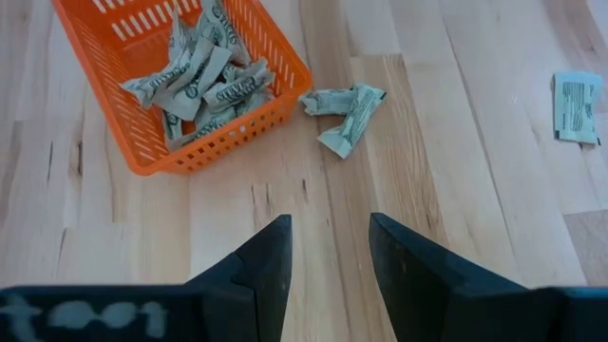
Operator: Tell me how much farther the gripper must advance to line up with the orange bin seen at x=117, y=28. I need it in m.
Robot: 0.160
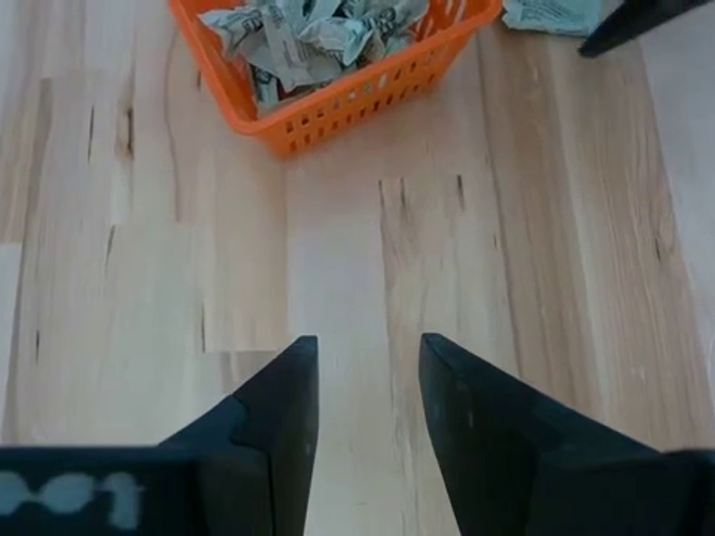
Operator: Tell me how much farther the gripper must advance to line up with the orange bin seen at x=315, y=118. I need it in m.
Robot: 0.111
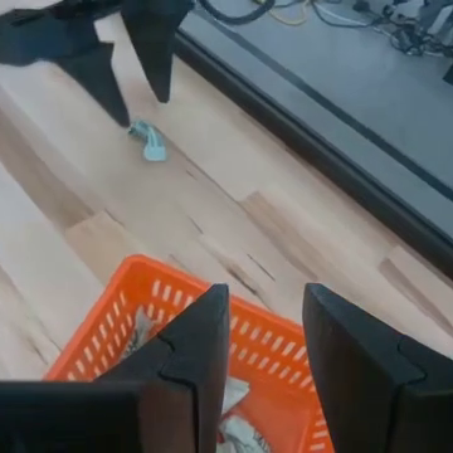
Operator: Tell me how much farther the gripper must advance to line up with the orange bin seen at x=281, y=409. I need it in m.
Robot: 0.100
